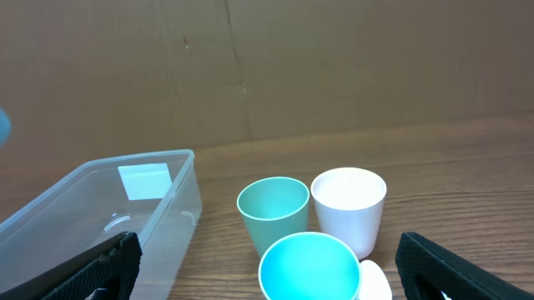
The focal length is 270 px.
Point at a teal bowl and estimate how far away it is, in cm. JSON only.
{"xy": [309, 271], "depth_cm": 24.2}
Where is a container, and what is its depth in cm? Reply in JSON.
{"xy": [130, 192], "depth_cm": 43.0}
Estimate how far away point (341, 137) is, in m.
0.583
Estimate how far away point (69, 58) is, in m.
0.589
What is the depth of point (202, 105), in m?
0.612
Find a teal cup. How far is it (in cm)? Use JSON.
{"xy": [273, 199], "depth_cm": 33.2}
